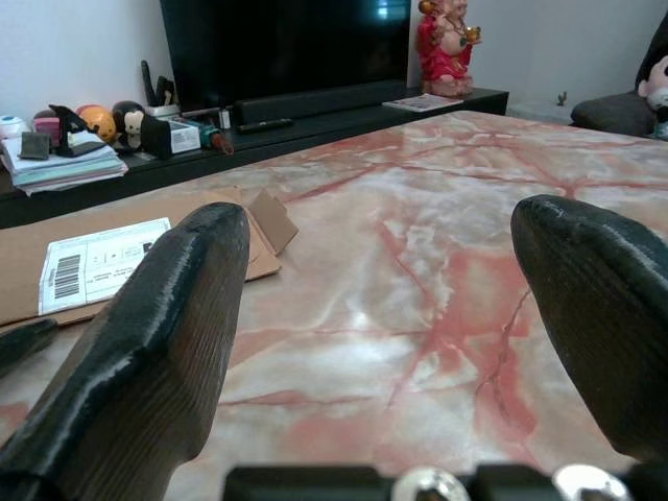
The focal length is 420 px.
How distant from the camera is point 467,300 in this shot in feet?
0.946

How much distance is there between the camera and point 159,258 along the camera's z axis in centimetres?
6.8

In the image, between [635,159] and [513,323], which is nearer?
[513,323]

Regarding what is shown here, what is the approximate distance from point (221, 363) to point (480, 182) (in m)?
0.455

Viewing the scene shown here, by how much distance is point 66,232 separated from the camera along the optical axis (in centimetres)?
38.8

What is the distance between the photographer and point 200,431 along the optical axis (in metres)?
0.073

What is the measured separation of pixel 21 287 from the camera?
31.5 centimetres

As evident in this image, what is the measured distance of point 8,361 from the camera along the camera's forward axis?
0.232m

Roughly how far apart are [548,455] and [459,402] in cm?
4.4

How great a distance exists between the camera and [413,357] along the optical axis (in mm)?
243

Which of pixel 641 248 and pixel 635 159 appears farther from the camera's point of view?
pixel 635 159

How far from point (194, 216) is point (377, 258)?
265 millimetres

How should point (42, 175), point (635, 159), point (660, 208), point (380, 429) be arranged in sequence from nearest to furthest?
point (380, 429)
point (660, 208)
point (635, 159)
point (42, 175)

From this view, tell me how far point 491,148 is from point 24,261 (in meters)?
0.563

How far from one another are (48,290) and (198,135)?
0.931 m

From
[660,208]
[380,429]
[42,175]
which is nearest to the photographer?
[380,429]

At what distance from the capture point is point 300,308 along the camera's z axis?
0.283 meters

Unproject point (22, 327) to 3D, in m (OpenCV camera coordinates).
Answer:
(-0.183, 0.048, 0.247)

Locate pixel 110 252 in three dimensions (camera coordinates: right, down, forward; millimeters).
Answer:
(-178, 4, 335)

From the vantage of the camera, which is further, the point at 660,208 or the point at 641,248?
the point at 660,208

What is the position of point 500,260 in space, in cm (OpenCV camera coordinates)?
(13.3, 1.1, 33.2)

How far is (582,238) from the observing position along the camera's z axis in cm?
7.3

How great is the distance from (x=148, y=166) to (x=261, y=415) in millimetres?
994
